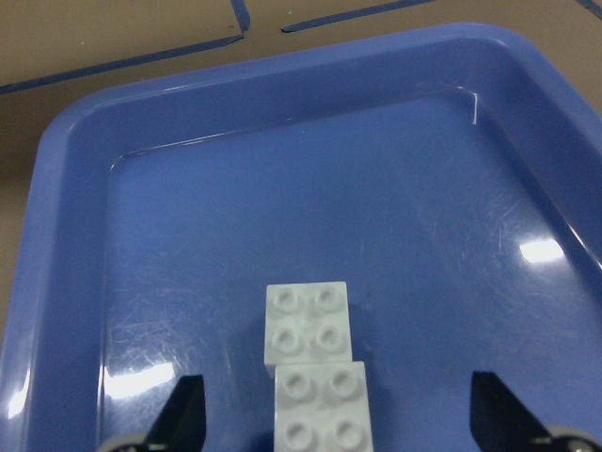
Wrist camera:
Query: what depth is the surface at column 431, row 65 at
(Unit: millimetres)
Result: About 253 millimetres
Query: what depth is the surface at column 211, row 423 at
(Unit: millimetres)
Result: About 165 millimetres
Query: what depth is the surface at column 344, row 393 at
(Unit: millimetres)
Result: About 149 millimetres
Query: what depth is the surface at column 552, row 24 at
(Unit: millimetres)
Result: About 301 millimetres
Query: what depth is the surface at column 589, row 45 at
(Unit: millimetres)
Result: About 285 millimetres
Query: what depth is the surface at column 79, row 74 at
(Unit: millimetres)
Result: About 304 millimetres
